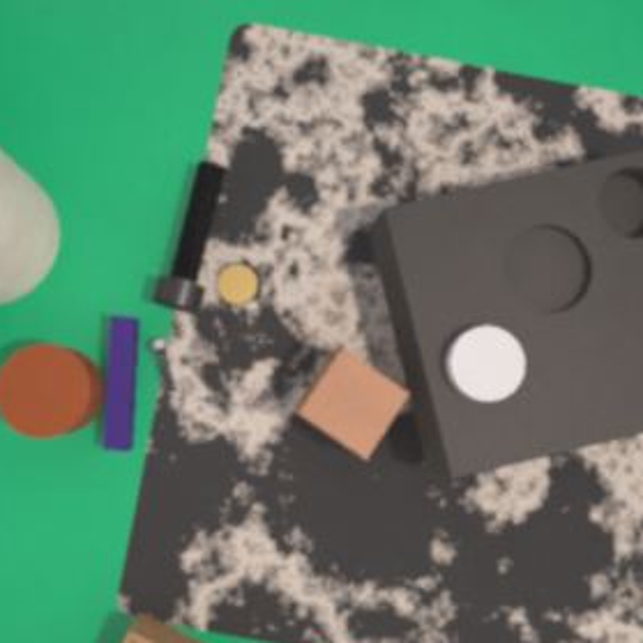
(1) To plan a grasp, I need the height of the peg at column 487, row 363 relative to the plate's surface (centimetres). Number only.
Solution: 0.8
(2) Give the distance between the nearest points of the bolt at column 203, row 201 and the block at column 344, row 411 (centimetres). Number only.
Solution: 6.7
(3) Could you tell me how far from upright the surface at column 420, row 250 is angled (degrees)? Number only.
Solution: 90
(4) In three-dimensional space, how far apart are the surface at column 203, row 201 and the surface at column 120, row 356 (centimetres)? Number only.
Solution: 8.7
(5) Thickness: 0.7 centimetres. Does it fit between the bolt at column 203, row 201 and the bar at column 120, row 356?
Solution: yep
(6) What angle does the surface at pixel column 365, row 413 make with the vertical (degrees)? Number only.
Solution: 90
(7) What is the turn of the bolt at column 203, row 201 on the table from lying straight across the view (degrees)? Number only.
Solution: 77
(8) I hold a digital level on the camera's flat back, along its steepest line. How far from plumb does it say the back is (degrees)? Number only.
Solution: 82
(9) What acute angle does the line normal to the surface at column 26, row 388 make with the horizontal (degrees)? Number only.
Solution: 90
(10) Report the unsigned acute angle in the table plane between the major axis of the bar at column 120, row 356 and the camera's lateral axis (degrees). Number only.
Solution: 88
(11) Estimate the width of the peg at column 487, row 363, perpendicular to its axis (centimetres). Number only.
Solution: 3.3
